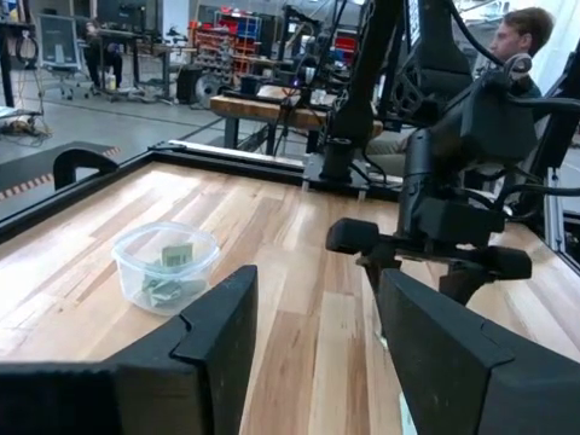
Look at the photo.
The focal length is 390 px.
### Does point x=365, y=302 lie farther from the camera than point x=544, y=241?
nope

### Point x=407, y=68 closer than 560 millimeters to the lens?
yep

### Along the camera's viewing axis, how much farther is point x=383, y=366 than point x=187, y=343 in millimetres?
274

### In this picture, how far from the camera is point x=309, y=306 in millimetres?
406

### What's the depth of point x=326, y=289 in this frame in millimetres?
439

